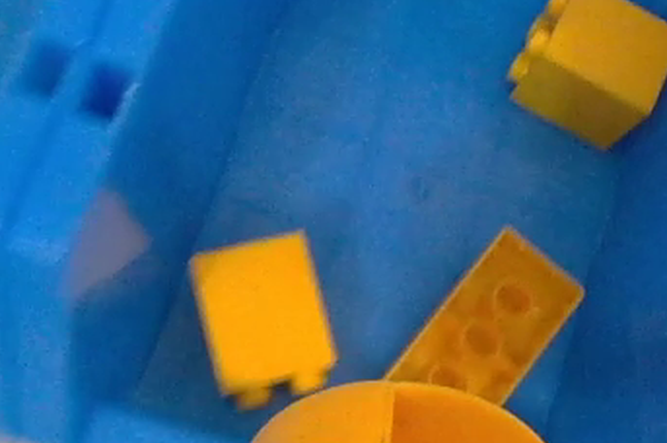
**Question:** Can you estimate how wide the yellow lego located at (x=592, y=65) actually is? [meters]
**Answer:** 0.044

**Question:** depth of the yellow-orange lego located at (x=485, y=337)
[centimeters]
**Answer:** 22.6

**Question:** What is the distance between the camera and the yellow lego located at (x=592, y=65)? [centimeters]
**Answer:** 23.5

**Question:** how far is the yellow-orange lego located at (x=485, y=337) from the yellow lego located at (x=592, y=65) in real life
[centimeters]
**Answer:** 9.1

